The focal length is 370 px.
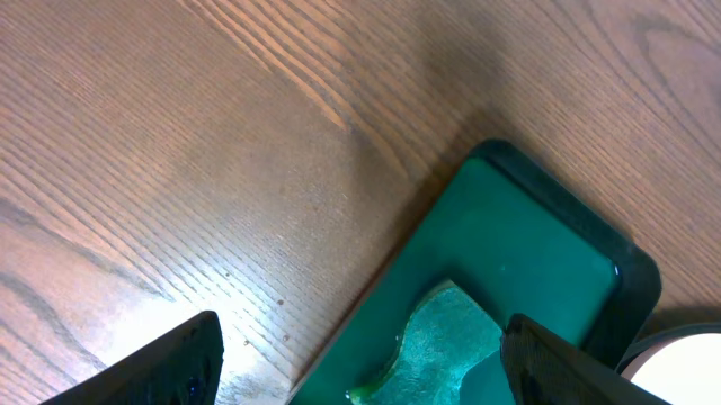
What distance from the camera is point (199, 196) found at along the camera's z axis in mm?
275

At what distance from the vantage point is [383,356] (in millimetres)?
282

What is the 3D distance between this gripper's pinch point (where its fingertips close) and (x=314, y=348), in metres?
0.204

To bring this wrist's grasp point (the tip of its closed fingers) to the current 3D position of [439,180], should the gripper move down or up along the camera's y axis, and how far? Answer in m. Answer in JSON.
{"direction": "up", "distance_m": 0.052}

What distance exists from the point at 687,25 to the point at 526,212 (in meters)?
0.245

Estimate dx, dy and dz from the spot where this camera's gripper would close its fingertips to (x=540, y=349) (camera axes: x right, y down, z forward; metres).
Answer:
(0.038, -0.003, -0.019)

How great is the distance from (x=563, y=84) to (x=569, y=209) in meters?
0.111

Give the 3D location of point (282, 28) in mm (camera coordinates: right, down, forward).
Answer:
(-65, -139, 290)

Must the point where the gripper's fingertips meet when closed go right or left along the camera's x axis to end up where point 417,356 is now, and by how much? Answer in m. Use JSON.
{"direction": "right", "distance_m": 0.040}

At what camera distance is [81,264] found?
26.1 cm

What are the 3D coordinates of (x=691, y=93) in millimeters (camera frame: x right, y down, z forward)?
(305, -102, 337)

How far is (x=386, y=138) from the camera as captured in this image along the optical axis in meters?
0.297

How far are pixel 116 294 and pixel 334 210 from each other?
169mm

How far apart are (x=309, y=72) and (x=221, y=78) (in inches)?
2.67

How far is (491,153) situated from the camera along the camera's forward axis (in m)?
0.302

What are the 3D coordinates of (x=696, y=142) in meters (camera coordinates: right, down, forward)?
(0.309, -0.056, 0.335)

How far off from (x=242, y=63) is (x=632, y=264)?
35.0 cm

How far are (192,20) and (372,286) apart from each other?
0.250 meters

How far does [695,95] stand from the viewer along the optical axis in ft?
1.107

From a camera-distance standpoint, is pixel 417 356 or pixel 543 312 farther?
pixel 543 312

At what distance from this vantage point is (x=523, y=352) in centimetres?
8.4

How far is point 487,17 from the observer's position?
0.314 metres

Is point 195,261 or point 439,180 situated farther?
point 439,180

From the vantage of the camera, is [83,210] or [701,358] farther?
[701,358]

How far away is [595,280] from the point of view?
12.17 inches
